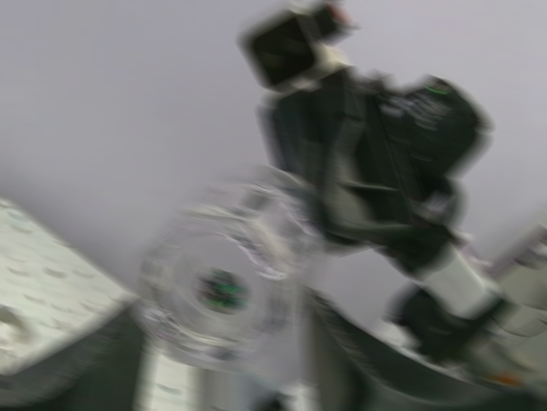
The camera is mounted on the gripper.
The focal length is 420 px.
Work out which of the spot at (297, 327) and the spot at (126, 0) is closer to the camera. the spot at (126, 0)
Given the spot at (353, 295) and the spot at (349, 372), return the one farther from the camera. the spot at (353, 295)
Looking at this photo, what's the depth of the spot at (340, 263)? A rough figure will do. 848 mm
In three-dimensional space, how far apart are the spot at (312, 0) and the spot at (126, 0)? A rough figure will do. 287 mm
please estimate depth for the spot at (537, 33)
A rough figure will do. 721 mm
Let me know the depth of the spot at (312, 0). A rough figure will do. 666 mm
